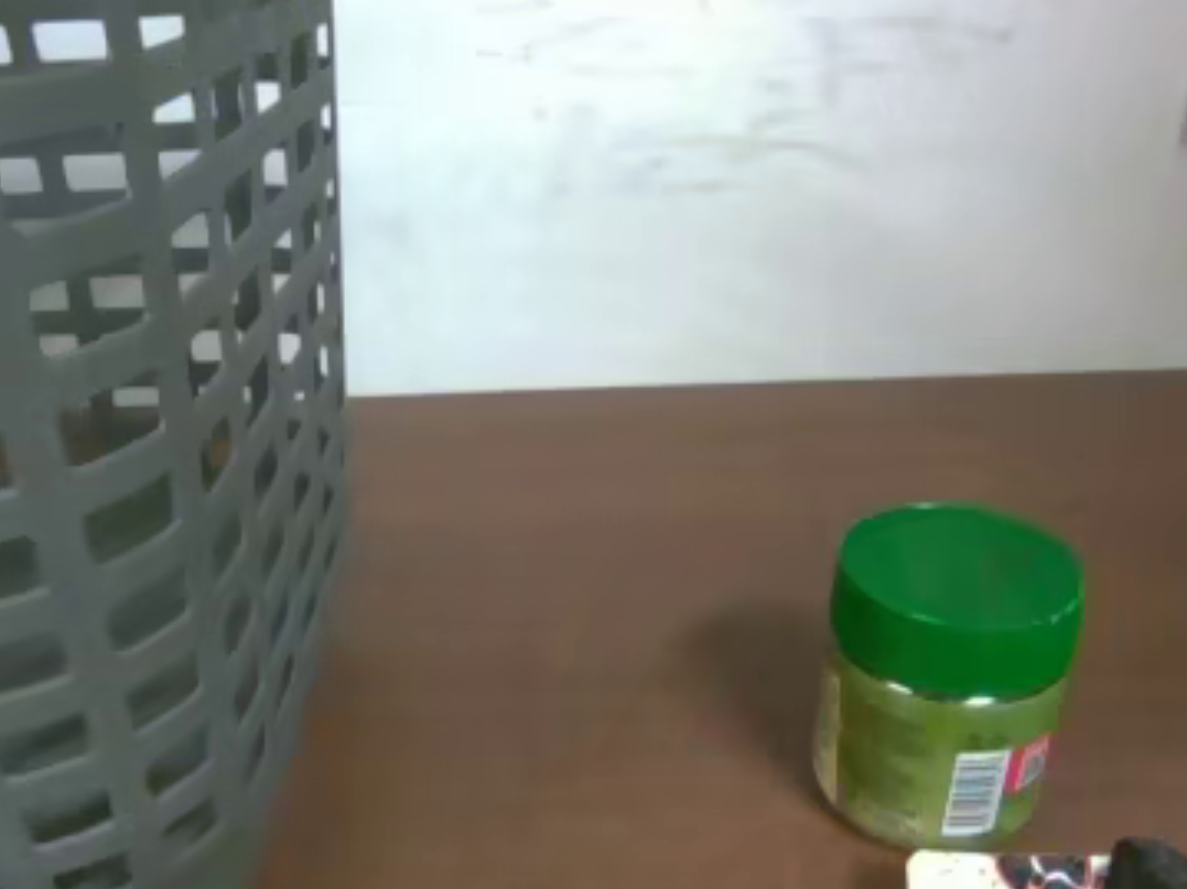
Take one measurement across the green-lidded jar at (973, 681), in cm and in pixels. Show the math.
Physical span ~ 5.9 cm
Edge pixels: (831, 657), (1060, 696)
Apparent span = sqrt((1060 - 831)**2 + (696 - 657)**2) = 232 px
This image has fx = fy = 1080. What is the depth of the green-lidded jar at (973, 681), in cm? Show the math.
Distance = focal length * physical span / apparent span = 1080 * 5.9 / 232 = 27.5 cm
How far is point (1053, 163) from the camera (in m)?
0.56
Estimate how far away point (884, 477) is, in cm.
51.3
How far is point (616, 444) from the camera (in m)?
0.55
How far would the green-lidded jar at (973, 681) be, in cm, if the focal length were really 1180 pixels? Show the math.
Distance = focal length * physical span / apparent span = 1180 * 5.9 / 232 = 30.0 cm
